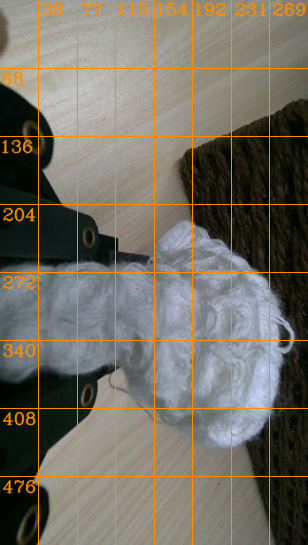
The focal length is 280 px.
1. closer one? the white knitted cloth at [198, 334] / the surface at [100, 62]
The white knitted cloth at [198, 334]
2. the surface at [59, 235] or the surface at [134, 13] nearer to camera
The surface at [59, 235]
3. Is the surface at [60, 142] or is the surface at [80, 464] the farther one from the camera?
The surface at [80, 464]
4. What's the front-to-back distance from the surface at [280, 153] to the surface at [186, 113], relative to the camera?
45 mm
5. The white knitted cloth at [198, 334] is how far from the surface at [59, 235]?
41 mm
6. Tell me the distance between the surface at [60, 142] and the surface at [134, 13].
79 mm
